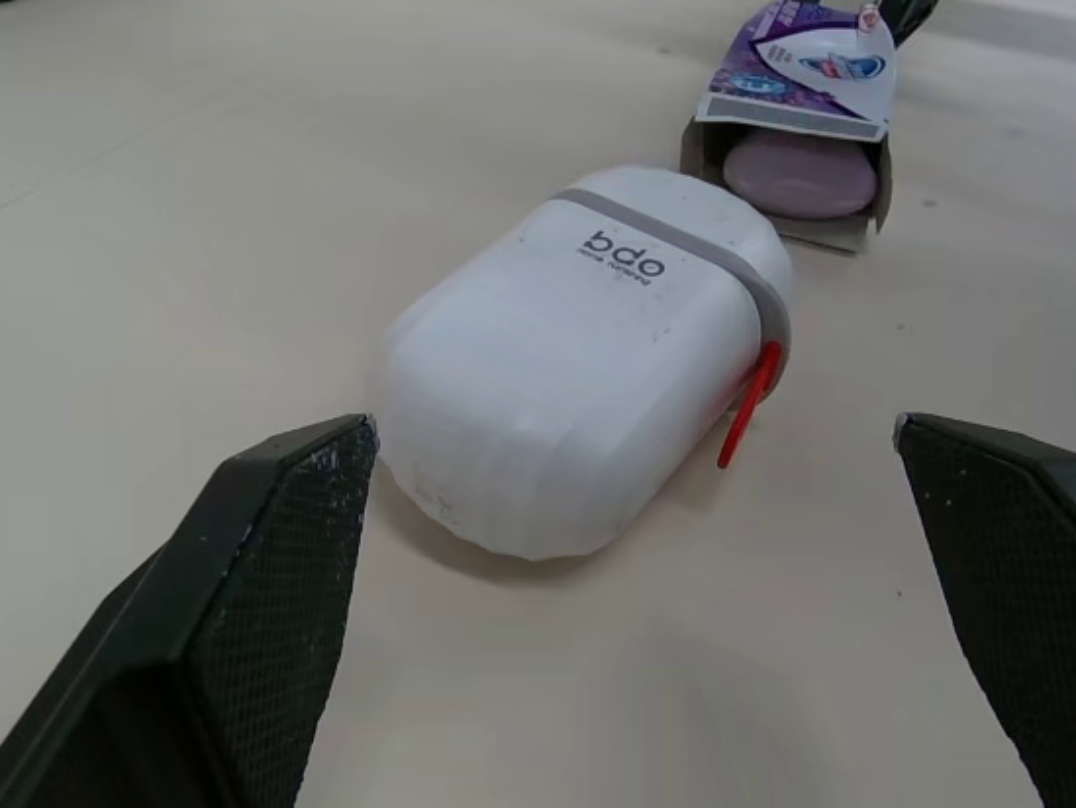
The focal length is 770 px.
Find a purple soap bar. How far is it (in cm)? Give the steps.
Position in the image: (792, 173)
Edges: (724, 165), (875, 188)
Size in pixels = sqrt((875 - 724)^2 + (188 - 165)^2) = 153 px
Physical size ≈ 4.4 cm
Depth = focal length * physical size / size in pixels = 770 * 4.4 / 153 = 22.1 cm
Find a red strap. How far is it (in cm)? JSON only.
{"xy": [771, 357], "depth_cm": 15.7}
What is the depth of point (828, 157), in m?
0.22
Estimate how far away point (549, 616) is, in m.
0.14
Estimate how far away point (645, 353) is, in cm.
13.7
